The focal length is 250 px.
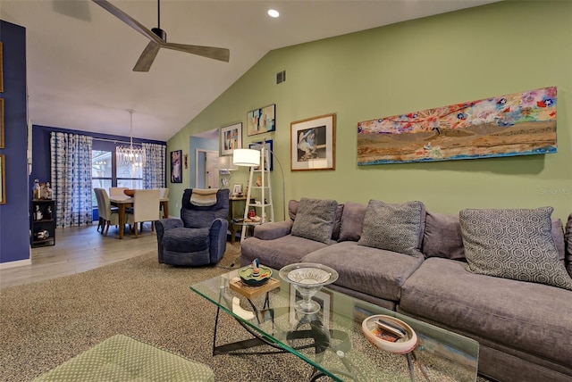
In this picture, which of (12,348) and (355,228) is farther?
(355,228)

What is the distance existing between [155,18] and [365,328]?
3980 millimetres

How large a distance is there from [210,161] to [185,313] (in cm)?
528

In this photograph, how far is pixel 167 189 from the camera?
6.18 m

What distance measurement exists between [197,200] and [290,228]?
1496mm

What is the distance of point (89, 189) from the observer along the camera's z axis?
6137 millimetres

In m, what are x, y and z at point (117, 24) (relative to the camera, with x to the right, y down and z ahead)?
(-2.10, -2.08, 3.13)

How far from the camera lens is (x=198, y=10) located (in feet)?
9.76

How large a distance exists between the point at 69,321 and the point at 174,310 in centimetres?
75

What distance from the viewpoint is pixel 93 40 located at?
3324 mm

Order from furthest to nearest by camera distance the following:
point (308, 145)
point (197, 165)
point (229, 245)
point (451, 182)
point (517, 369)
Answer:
1. point (197, 165)
2. point (229, 245)
3. point (308, 145)
4. point (451, 182)
5. point (517, 369)

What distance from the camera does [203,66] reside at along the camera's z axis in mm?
4172

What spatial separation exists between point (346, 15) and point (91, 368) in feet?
11.0

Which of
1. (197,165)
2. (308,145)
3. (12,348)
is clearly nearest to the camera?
(12,348)

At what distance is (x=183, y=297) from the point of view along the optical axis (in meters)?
2.32

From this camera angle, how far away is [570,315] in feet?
3.92

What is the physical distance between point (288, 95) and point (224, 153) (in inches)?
73.9

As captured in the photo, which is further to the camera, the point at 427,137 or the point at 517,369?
the point at 427,137

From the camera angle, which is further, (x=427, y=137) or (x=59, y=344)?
(x=427, y=137)

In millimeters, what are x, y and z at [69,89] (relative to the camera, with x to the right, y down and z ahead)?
(-3725, -1743, 4320)

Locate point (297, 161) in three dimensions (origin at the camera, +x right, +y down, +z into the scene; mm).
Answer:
(162, -433, 3635)

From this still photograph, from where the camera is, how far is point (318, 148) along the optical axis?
337cm

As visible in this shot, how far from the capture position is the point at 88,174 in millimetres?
6094
